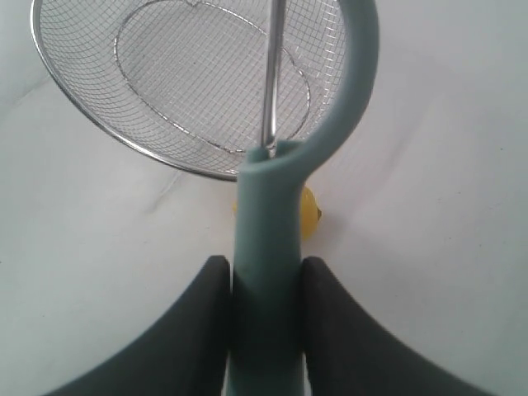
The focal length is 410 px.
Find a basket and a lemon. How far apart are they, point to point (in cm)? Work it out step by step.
Basket: at (99, 124), depth ≈ 31.0 cm
Lemon: at (310, 211), depth ≈ 30.5 cm
Difference in the image plane ≈ 17.3 cm
Depth difference = 31.0 - 30.5 = 0.5 cm
Distance = √(difference in the image plane² + depth difference²) = √(17.3² + 0.5²) = 17.3 cm
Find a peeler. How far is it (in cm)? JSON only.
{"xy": [268, 223], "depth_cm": 10.4}
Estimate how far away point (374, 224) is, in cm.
34.0
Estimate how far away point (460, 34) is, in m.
0.391
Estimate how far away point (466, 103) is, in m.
0.367
